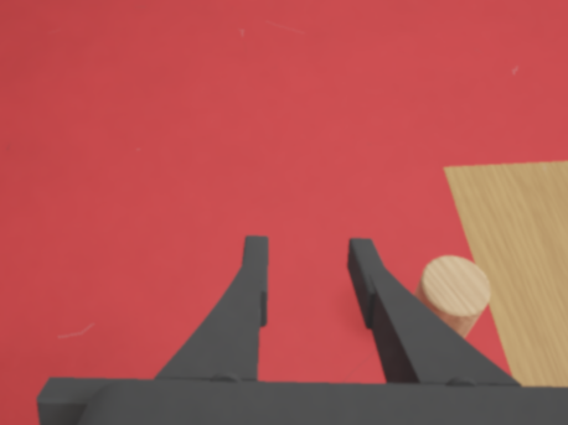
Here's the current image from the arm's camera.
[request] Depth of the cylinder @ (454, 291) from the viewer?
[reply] approximately 24.4cm
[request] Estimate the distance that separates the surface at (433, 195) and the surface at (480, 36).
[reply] approximately 16.9cm
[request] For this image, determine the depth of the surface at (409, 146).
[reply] approximately 35.7cm
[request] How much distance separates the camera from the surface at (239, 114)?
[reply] approximately 37.2cm
